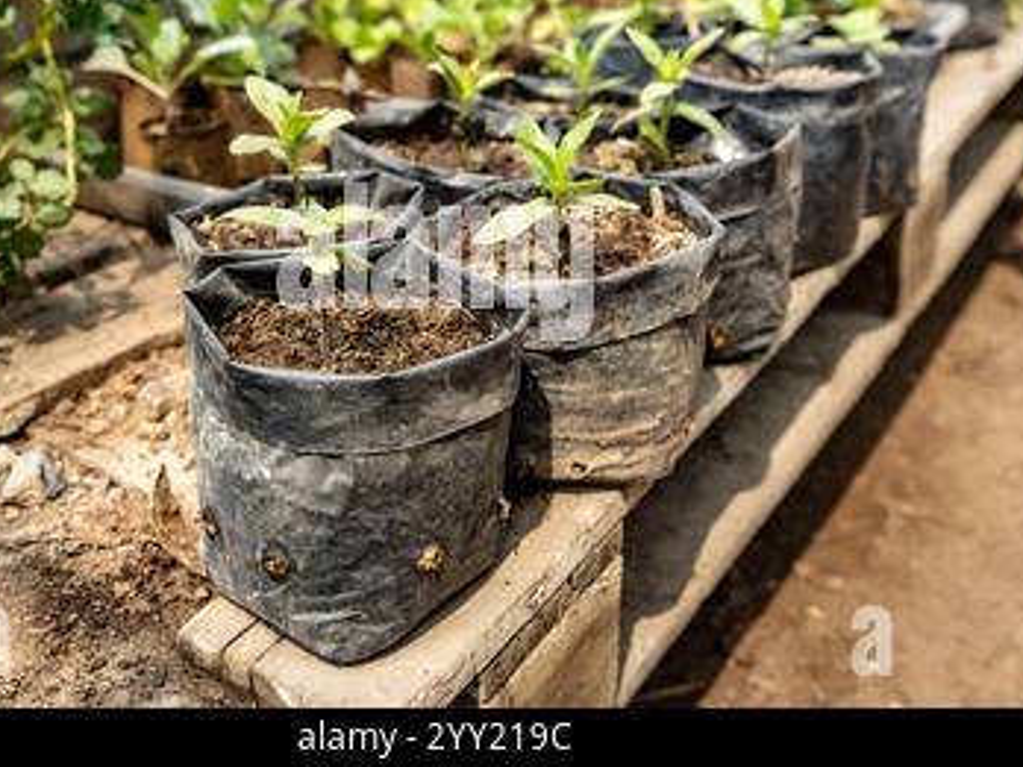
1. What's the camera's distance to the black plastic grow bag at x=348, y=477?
The distance from the camera to the black plastic grow bag at x=348, y=477 is 657 millimeters.
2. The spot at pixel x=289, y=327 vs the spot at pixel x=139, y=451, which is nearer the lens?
Of the spot at pixel x=289, y=327 and the spot at pixel x=139, y=451, nearest the camera position is the spot at pixel x=289, y=327.
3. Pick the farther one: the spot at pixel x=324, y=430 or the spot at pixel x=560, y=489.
Of the pair the spot at pixel x=324, y=430 and the spot at pixel x=560, y=489, the one farther out is the spot at pixel x=560, y=489.
